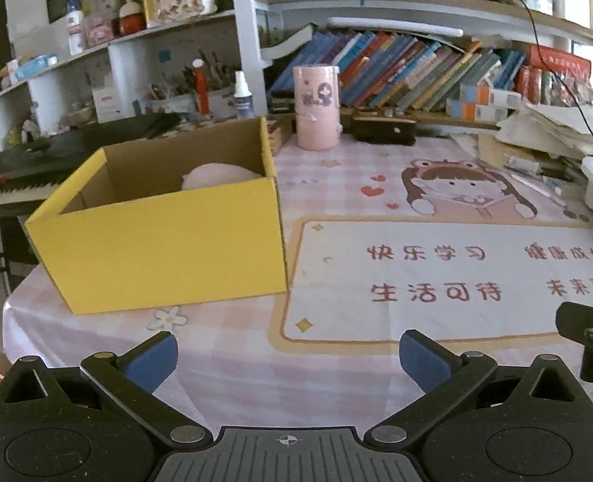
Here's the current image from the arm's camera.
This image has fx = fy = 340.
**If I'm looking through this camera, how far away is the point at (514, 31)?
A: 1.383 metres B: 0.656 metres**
B

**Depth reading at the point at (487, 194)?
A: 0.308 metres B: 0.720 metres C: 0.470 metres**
C

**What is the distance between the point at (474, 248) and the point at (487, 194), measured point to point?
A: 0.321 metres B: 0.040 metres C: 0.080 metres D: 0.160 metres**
D

